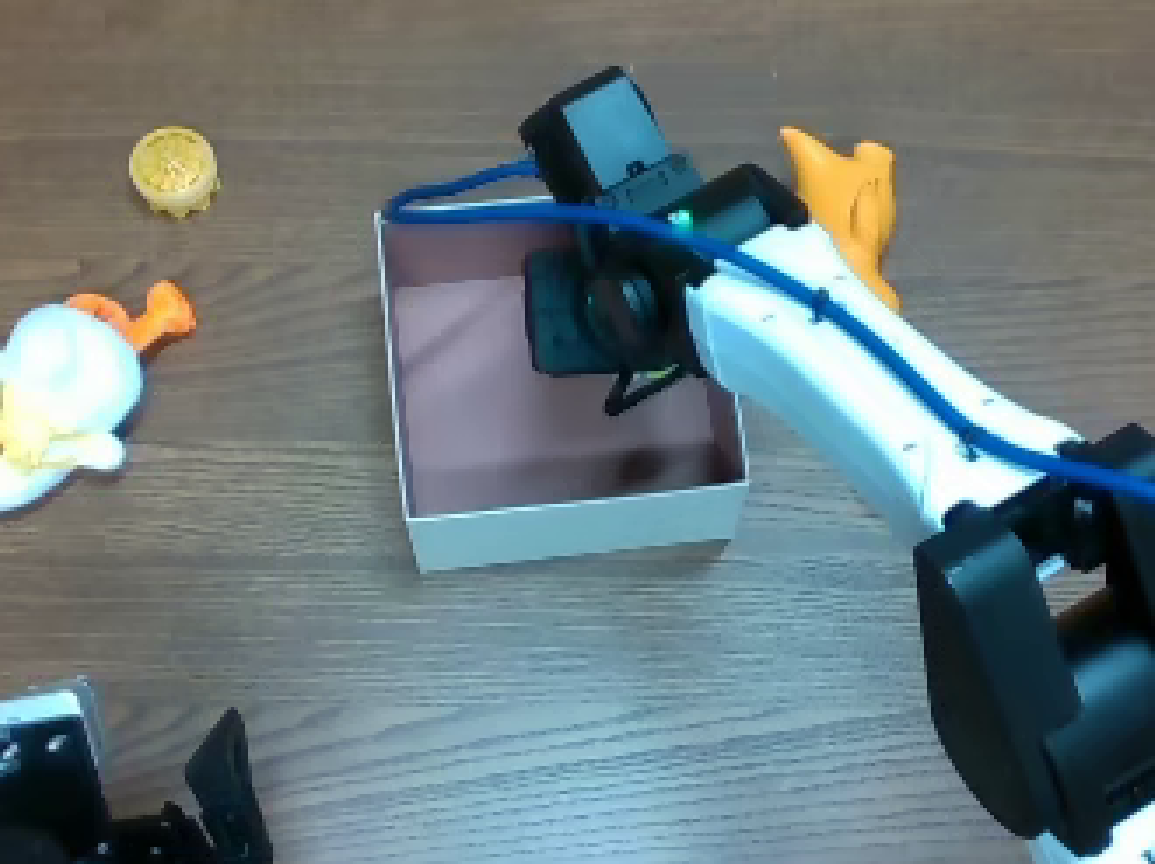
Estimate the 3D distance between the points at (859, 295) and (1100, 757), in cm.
19.7
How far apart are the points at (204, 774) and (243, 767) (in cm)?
5.8
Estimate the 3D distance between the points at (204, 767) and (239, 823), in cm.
3.2
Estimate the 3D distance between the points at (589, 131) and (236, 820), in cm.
35.2
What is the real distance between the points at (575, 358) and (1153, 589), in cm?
38.2
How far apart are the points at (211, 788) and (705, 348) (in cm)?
30.1
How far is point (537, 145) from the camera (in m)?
0.74
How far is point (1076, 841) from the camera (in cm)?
55.8
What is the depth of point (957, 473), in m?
0.54
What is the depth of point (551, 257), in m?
0.84
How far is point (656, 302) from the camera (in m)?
0.67
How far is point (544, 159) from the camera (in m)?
0.75
